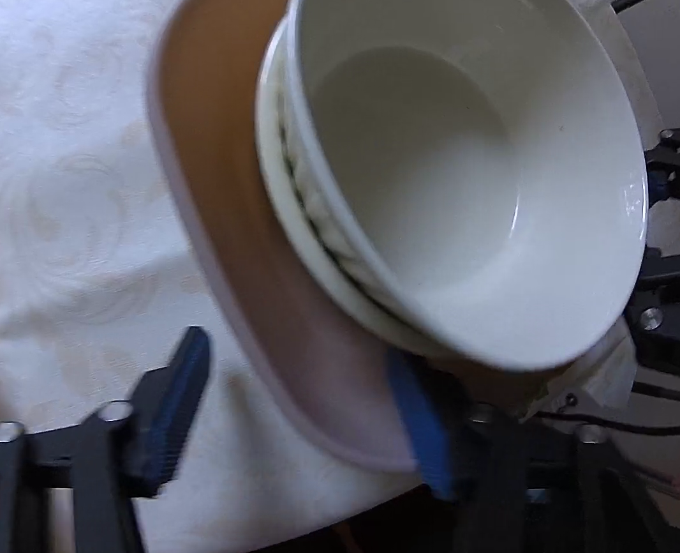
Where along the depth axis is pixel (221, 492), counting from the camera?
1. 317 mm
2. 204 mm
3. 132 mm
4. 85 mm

3.

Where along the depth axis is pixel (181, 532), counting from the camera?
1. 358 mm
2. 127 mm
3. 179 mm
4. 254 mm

2.

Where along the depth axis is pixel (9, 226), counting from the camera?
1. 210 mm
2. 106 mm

2.

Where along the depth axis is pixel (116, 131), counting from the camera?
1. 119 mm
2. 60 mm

1.

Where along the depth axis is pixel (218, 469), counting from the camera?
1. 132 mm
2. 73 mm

1.

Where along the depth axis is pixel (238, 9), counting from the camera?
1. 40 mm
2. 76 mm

2.

